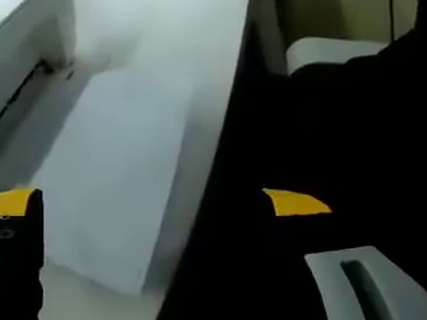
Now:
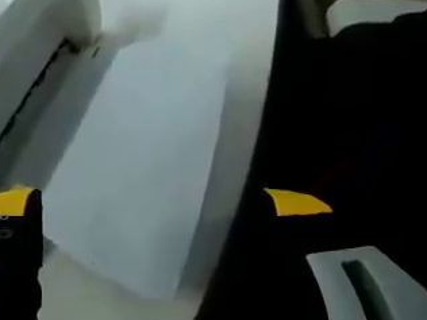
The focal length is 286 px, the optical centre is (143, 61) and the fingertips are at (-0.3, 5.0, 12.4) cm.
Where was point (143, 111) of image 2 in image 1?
[115, 133]
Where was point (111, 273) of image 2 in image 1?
[89, 271]
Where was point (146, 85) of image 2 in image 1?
[118, 110]
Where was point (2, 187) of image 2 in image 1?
out of view
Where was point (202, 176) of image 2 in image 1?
[164, 192]
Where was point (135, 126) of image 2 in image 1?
[107, 145]
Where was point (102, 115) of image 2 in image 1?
[77, 133]
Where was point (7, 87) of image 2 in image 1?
out of view
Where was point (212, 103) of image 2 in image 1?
[176, 128]
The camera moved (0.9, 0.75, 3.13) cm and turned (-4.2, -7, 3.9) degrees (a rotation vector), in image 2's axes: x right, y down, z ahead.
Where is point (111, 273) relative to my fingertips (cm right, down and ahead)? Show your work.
Same point in image 1: (89, 271)
Lens distortion: too large to triangulate
Depth by eye: about 13.6 cm
Right of the camera: about -1.9 cm
Down from the camera: about 12.8 cm
From the fingertips = (right, down, depth) - fingertips = (-1.9, 12.8, 13.6) - (-0.3, 5.0, 12.4) = (-1.6, 7.8, 1.2) cm
Would the fingertips close on that exact spot? no
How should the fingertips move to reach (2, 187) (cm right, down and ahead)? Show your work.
Same point in image 1: out of view, so can't triangulate
Depth by eye: about 28.0 cm
Right of the camera: about -16.5 cm
Down from the camera: about 14.7 cm
From the fingertips = (right, down, depth) - fingertips = (-16.5, 14.7, 28.0) - (-0.3, 5.0, 12.4) = (-16.2, 9.7, 15.6) cm
Would the fingertips close on that exact spot? no
